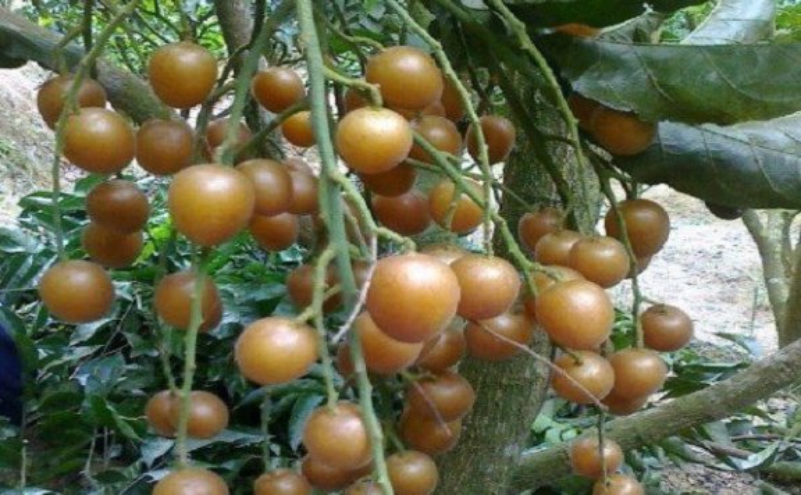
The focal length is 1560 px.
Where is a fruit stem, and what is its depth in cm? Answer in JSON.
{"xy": [189, 356], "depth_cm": 54.6}
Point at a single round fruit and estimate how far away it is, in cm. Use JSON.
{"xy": [412, 296], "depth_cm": 52.5}
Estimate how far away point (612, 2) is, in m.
0.625
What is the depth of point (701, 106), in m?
0.616
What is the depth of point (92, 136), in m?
0.590
